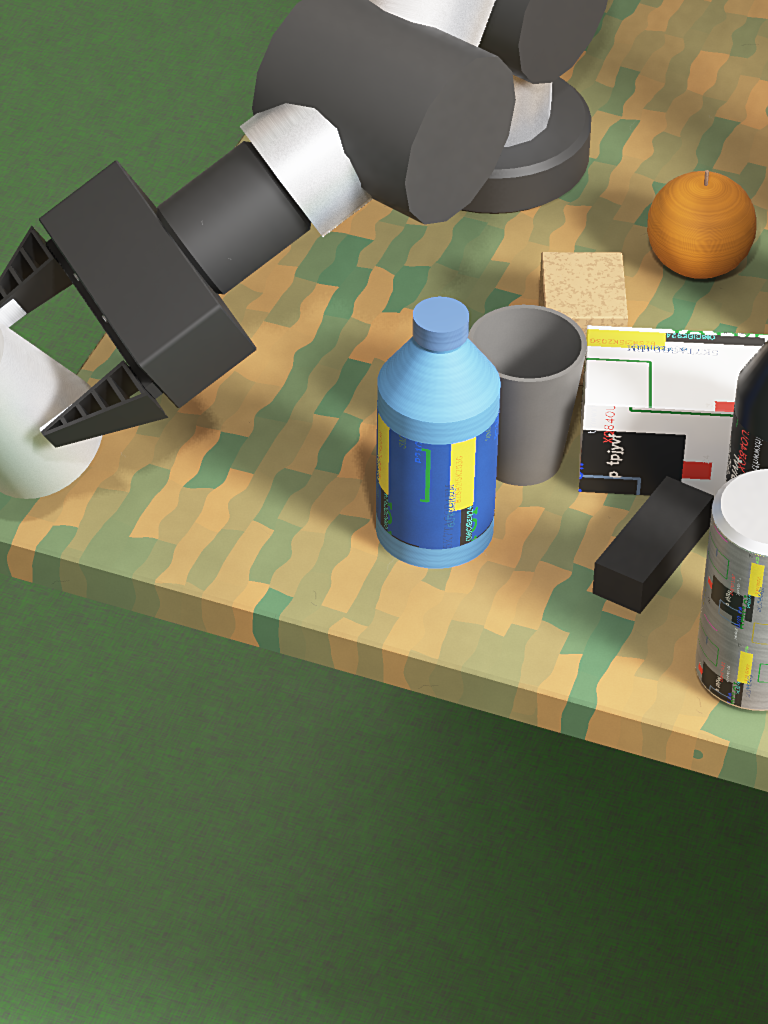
- The cup located at column 532, row 386 — depth (metres)?
= 1.77
- How far off is the block located at column 652, row 544 from whoever took this picture (metres)?
= 1.76
- What distance separates the bottle located at column 437, row 442 from the camera (metres)?
= 1.72
